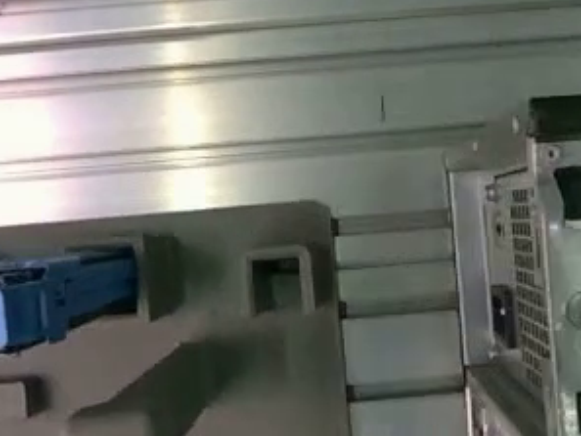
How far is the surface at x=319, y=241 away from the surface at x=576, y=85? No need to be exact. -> ~0.15 meters
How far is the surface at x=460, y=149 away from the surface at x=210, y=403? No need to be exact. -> ~0.17 meters
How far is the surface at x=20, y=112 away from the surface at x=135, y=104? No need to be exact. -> ~0.06 meters
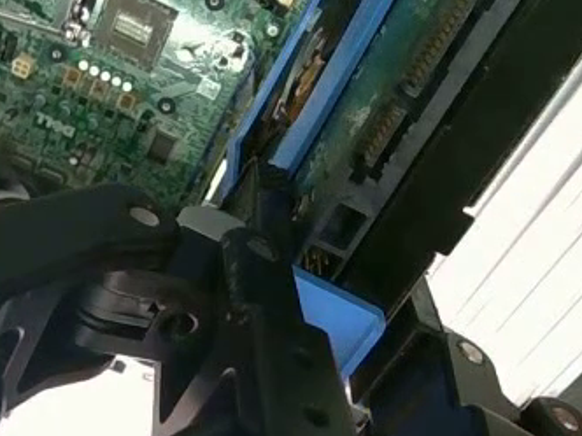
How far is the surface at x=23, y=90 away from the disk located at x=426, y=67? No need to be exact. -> ~0.40 meters
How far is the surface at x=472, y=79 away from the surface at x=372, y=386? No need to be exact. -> ~0.06 meters
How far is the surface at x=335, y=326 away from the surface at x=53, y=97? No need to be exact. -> ~0.39 meters
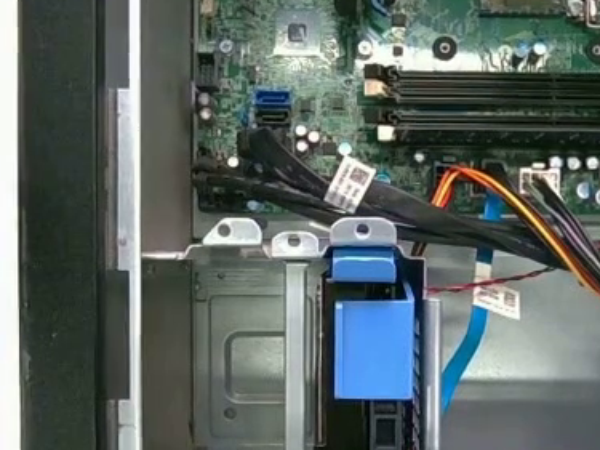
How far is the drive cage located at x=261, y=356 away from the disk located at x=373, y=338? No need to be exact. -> ~0.16 meters
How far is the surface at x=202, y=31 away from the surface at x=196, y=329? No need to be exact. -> ~0.15 meters
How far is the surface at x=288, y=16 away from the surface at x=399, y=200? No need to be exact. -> ~0.13 meters
